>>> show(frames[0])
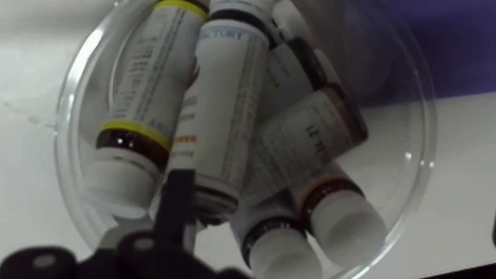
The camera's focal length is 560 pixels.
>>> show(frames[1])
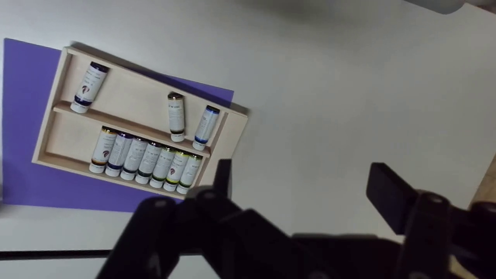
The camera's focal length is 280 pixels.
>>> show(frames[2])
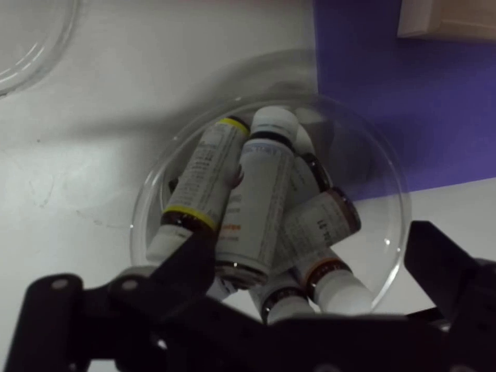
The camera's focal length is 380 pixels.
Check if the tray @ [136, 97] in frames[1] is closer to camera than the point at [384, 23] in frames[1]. yes
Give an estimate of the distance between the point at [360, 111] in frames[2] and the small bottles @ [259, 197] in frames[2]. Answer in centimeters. Roughly 11 cm in a straight line.
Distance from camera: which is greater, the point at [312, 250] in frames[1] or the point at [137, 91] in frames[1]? the point at [137, 91] in frames[1]
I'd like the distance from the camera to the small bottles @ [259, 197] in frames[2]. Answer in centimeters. 16 cm or so.
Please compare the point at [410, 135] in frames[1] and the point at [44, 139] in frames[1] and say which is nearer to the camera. The point at [44, 139] in frames[1], it seems.
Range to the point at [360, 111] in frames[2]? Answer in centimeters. Roughly 23 cm from the viewpoint.
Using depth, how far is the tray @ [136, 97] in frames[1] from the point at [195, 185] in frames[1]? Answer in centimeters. ~18 cm
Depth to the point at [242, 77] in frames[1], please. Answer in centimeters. I'd estimate 50 cm.
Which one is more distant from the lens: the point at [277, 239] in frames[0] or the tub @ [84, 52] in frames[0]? The farther one is the tub @ [84, 52] in frames[0].
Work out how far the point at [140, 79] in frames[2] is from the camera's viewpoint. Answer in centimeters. Depth: 20 cm.
